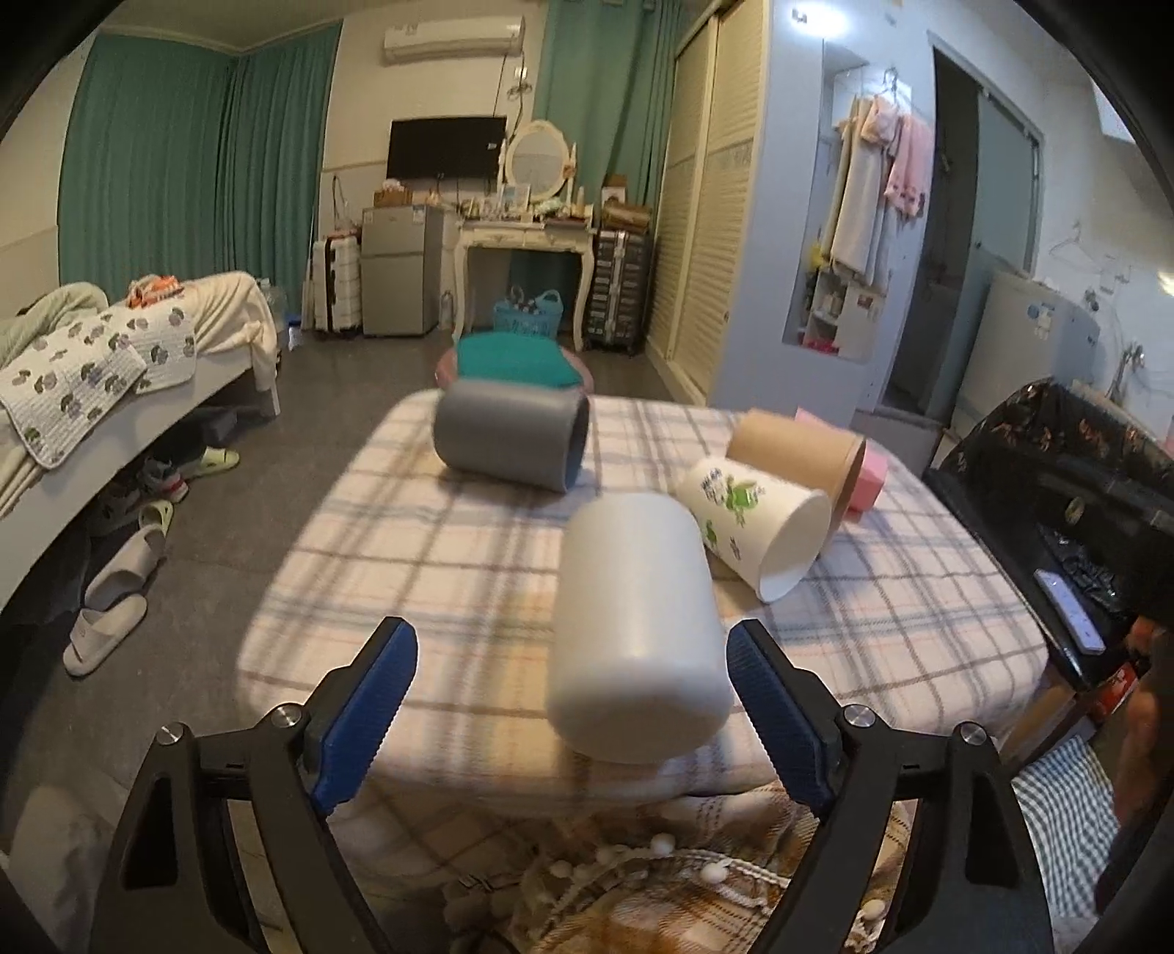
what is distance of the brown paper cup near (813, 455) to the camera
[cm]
25.8 cm

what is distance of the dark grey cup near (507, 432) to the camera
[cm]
29.3 cm

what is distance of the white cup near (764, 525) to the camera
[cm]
22.4 cm

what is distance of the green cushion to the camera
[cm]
71.8 cm

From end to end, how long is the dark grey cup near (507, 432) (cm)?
11.4 cm

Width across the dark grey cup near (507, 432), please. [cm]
6.6 cm

